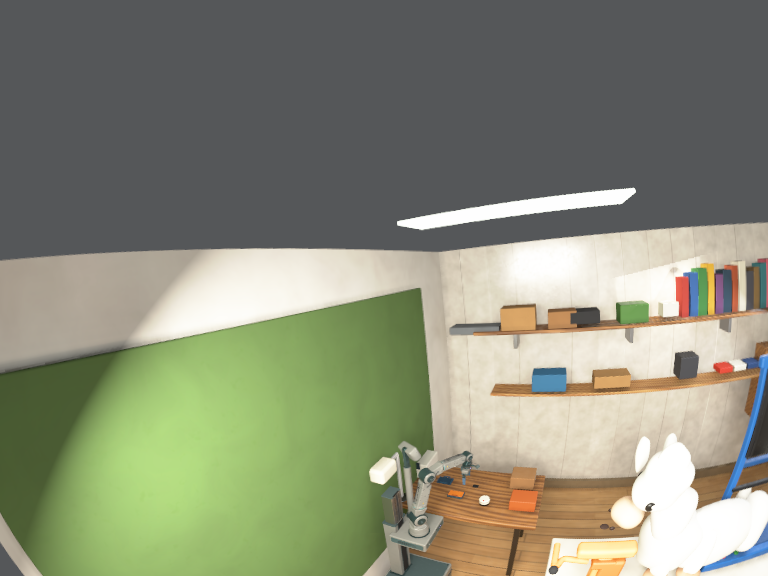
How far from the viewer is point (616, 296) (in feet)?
8.387

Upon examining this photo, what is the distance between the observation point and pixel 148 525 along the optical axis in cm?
70.2

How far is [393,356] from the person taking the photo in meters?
2.389

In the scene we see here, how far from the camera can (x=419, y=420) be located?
2.718 metres

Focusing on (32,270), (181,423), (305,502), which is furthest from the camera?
(305,502)

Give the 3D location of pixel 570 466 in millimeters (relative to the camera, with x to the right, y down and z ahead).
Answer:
(2241, 2145, 2845)

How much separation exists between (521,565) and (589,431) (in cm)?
165.9

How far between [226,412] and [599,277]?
3.293 m

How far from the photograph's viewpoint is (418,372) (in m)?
2.754

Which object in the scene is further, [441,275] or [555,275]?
[441,275]

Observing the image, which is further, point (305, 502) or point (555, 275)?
point (555, 275)

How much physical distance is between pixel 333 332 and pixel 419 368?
124.5cm

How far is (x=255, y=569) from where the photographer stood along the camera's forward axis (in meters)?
1.040

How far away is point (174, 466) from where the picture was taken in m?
0.884

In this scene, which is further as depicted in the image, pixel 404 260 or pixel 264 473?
pixel 404 260

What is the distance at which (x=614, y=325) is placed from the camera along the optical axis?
2.245 meters

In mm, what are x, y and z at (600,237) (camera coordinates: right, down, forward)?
(2190, -511, 2597)

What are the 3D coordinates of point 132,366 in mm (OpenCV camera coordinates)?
(-889, 278, 826)

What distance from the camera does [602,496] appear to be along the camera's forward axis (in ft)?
7.970

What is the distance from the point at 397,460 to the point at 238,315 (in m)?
1.803

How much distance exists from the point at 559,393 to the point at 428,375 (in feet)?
4.334

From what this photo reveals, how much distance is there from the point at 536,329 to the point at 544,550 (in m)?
2.286

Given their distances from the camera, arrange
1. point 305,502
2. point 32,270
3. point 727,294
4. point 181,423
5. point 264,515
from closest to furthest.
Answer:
point 32,270
point 181,423
point 264,515
point 305,502
point 727,294
